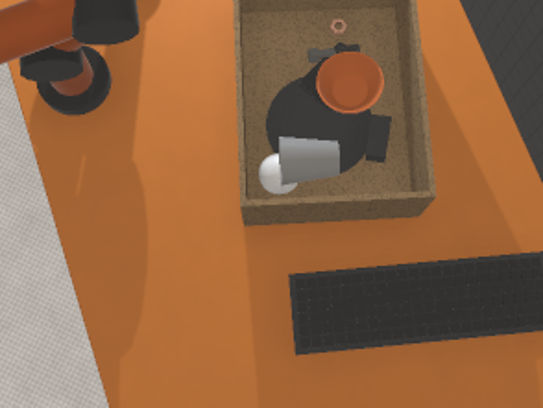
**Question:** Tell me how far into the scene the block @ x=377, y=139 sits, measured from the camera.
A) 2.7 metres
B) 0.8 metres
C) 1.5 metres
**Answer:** C

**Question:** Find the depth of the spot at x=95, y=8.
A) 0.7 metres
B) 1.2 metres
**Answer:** B

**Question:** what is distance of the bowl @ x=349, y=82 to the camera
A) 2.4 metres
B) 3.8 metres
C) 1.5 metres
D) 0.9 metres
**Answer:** C

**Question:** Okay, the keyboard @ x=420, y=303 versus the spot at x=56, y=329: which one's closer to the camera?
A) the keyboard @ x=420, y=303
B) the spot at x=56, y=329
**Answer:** A

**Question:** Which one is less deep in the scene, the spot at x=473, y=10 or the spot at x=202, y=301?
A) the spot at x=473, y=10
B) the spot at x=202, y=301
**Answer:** B

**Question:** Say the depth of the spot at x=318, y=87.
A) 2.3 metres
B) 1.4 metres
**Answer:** B

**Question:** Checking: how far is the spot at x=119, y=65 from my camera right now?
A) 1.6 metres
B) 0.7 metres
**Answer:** A

